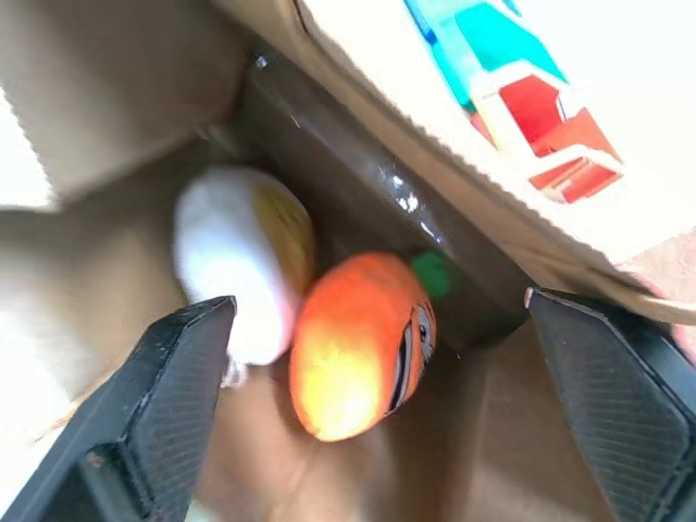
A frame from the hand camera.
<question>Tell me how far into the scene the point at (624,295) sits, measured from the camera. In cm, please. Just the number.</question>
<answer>7.3</answer>
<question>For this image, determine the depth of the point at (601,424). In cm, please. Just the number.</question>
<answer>7.3</answer>
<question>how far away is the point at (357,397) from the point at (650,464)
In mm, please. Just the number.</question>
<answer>94</answer>
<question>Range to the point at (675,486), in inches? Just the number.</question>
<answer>2.5</answer>
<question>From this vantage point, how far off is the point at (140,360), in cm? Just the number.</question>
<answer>6.8</answer>
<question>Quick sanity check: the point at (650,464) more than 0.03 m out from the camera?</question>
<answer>Yes.</answer>
